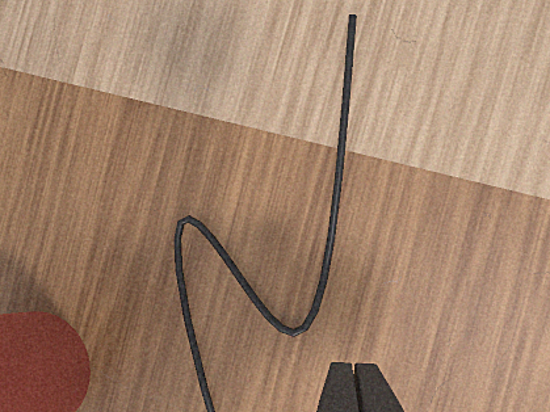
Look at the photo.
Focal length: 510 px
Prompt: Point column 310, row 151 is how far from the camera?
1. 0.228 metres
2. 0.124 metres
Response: 1. 0.228 metres

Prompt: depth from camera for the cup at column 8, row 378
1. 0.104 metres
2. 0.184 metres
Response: 2. 0.184 metres

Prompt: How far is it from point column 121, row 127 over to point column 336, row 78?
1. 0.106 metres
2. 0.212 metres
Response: 1. 0.106 metres

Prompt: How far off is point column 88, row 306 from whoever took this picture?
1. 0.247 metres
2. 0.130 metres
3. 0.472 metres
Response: 1. 0.247 metres

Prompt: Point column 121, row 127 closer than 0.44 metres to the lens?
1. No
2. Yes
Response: 2. Yes

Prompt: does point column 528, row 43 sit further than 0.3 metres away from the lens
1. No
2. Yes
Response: 1. No

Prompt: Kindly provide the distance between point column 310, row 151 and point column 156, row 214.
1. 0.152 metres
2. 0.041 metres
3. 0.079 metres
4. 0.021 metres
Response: 3. 0.079 metres

